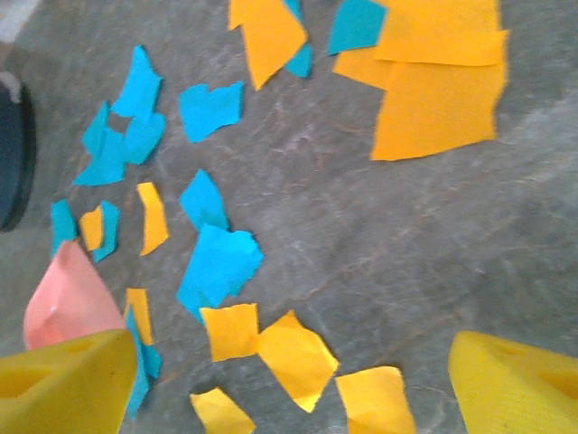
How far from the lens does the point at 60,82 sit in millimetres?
446

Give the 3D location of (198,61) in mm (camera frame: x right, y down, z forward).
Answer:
(-79, -128, 294)

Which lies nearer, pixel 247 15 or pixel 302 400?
pixel 302 400

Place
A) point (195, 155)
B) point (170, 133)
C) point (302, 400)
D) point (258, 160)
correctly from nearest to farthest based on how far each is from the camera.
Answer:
point (302, 400), point (258, 160), point (195, 155), point (170, 133)

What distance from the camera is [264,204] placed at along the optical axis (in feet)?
0.818

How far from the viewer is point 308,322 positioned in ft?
0.742

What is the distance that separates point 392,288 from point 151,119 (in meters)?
0.264

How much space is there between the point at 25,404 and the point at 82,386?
0.016m

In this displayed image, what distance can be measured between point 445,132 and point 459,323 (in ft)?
0.318

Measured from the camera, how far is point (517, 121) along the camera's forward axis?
164 millimetres

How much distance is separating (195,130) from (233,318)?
155 millimetres

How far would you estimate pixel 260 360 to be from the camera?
0.248 meters

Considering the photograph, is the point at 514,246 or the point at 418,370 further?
the point at 418,370

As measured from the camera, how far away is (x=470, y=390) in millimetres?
82

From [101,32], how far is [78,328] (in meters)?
0.334

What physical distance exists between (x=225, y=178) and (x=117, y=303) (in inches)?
7.52

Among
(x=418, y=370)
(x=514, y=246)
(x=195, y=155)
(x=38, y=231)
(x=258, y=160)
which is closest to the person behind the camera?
(x=514, y=246)

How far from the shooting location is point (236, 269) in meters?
0.262

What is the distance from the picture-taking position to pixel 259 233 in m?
0.252

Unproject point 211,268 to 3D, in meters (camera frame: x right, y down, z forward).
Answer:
(-0.063, 0.043, 0.277)

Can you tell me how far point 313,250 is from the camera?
0.225 meters

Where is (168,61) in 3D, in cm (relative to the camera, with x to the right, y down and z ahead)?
(-11.2, -13.7, 31.7)

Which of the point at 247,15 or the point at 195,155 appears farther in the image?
the point at 195,155
